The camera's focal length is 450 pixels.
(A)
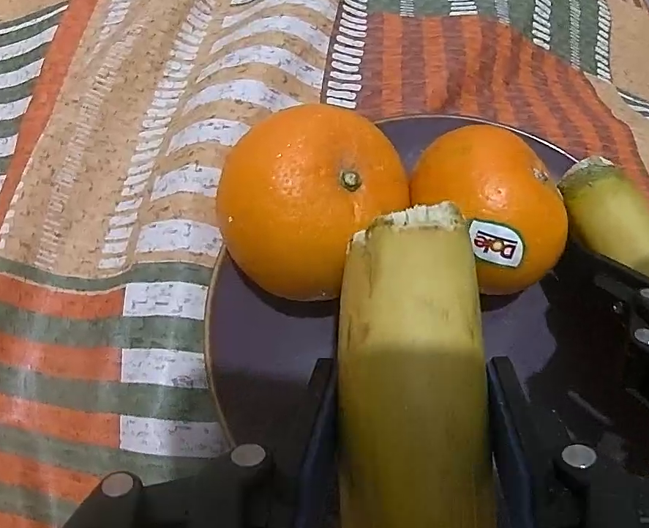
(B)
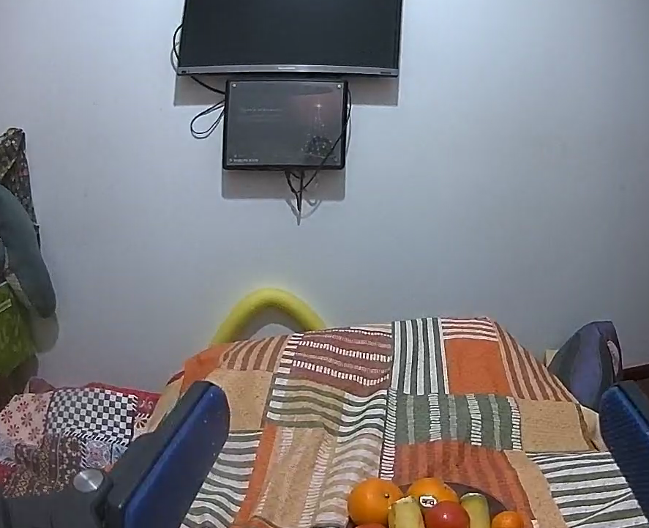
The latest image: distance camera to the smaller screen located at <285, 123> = 1.365 m
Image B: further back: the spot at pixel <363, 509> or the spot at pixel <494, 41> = the spot at pixel <494, 41>
